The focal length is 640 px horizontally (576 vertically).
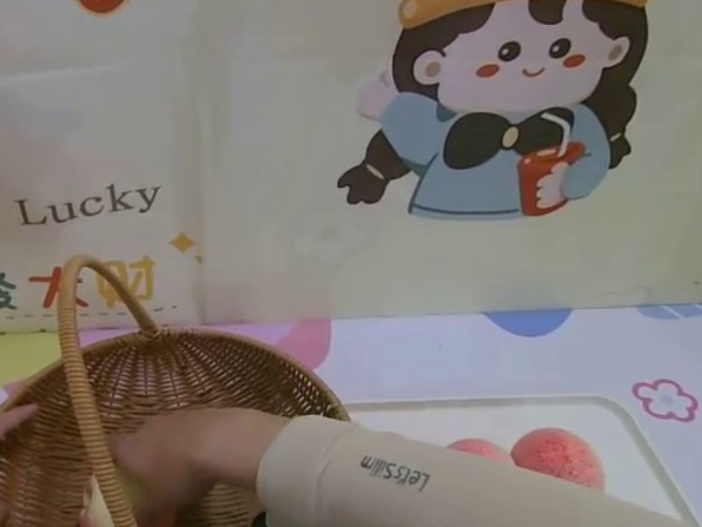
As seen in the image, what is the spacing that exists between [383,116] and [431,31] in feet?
0.279

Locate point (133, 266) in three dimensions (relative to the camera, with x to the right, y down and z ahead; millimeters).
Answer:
(-223, 3, 633)

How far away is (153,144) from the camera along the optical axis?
21.97 inches

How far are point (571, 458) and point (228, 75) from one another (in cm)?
45.1

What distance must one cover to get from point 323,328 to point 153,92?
13.47 inches

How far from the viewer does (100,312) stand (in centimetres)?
65.3

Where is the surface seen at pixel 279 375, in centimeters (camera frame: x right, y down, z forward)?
(-6.2, 10.8, 54.6)

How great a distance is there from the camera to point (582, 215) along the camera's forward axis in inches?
28.24

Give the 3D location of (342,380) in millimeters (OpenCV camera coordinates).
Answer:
(-10, 133, 655)

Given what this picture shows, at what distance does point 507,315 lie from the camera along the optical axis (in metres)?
0.774

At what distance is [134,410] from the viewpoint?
549mm

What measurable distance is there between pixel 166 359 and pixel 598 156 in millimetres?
466

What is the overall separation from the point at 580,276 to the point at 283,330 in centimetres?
34.0

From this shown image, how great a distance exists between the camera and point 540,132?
2.068 feet

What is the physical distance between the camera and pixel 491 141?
0.628 meters

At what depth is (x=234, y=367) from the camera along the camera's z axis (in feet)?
1.845

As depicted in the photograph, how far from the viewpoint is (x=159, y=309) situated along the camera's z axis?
26.85 inches
